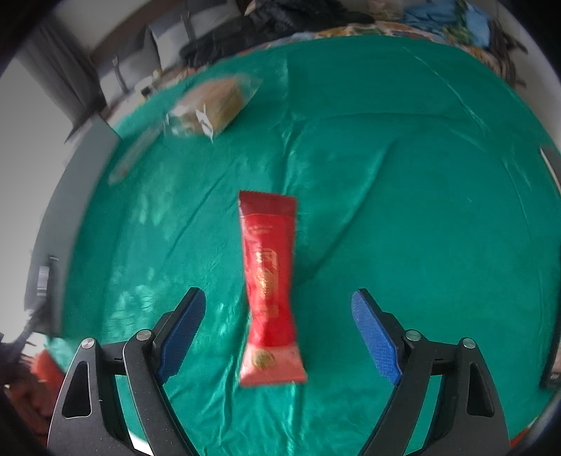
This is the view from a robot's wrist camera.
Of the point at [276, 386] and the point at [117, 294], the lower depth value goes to the point at [276, 386].
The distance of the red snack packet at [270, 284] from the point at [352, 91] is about 24.7 centimetres.
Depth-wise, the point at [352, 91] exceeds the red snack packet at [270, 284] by 9.1 centimetres.
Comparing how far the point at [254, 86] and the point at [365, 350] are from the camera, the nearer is the point at [365, 350].
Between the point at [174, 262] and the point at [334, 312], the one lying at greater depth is the point at [174, 262].
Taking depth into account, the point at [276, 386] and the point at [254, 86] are 33.4 centimetres apart.
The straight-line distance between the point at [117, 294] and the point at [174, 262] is 10.2 centimetres.
